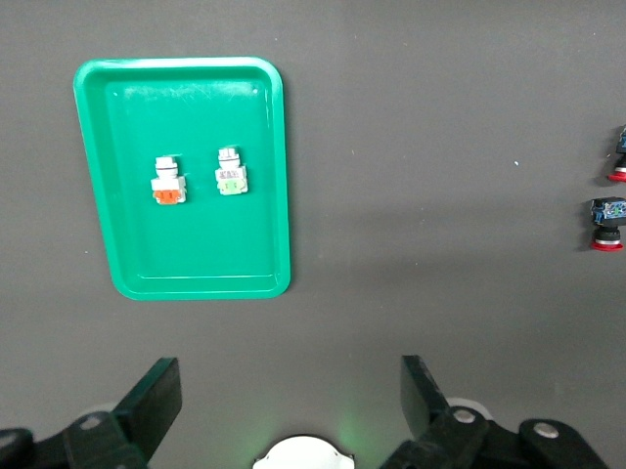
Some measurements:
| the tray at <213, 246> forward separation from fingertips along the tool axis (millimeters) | 409 |
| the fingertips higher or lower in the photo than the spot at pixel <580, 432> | higher |
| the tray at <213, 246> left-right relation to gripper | left |
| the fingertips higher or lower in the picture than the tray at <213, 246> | lower |
